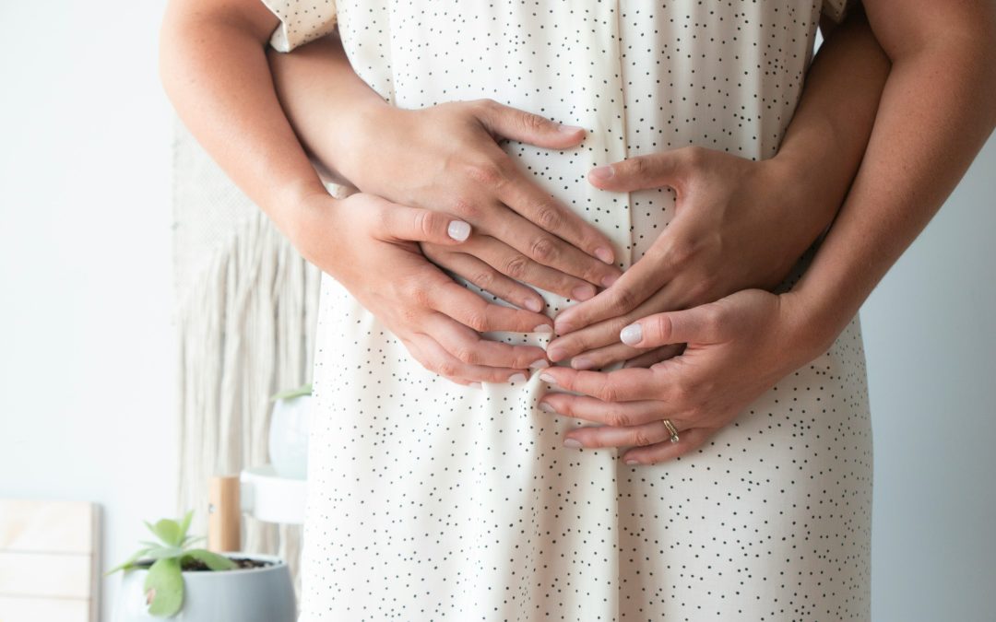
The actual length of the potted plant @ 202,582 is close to 0.17 m.
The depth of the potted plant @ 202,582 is 1.32 m.
